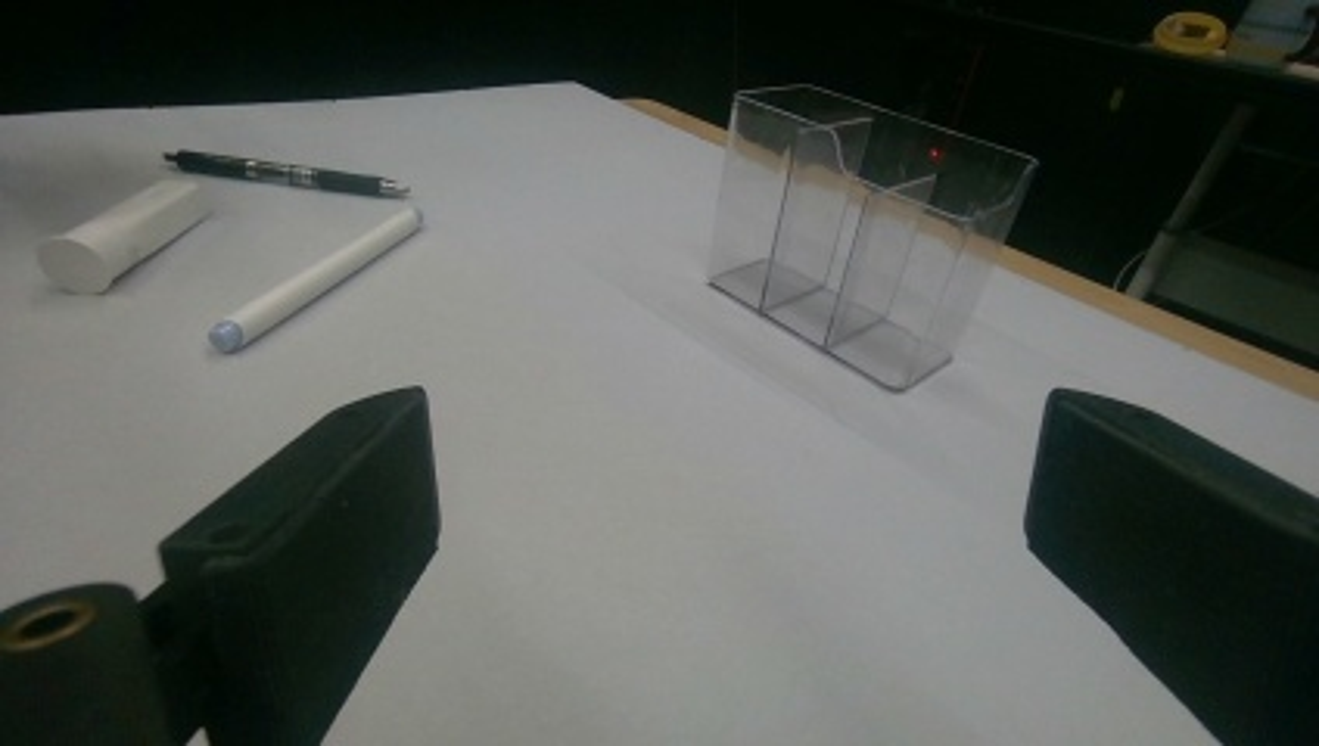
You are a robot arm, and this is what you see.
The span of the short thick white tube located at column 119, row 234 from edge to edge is 1.2 inches.
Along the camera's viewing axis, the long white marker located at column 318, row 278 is 12.4 inches out.
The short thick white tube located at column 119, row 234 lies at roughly 12.0 inches from the camera.
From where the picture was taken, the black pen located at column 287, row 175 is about 16.3 inches away.
